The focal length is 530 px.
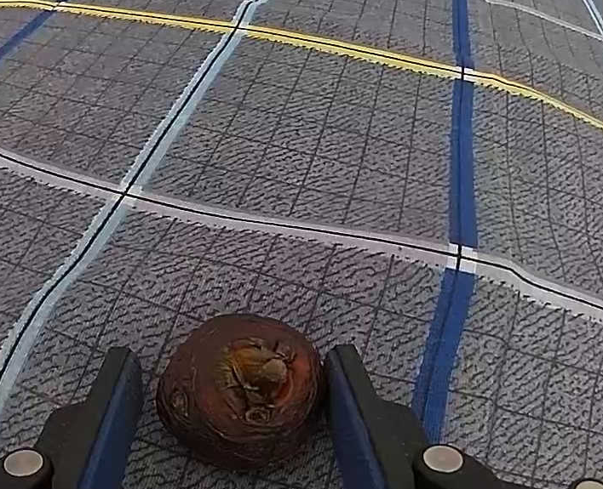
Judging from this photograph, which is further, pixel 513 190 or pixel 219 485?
pixel 513 190

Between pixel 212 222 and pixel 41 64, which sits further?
pixel 41 64

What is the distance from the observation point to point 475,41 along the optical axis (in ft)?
0.79

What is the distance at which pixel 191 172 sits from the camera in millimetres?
167

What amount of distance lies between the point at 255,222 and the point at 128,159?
5.1 cm

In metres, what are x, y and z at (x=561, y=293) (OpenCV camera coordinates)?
(0.082, 0.016, 0.150)

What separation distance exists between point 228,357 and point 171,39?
0.16m

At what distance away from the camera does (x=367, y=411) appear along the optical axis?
0.10 m

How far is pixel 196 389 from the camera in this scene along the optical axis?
106 millimetres

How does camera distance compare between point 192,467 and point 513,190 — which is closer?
point 192,467

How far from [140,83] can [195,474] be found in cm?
15.1

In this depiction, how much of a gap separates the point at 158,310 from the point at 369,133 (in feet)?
0.33

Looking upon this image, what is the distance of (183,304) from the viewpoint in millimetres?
137

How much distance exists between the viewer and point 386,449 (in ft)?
0.28

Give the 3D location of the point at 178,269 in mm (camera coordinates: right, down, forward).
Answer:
(-34, 7, 144)

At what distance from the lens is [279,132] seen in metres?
0.18

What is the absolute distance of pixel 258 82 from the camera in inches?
7.92

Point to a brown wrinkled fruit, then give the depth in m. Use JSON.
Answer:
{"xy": [243, 403], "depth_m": 0.105}
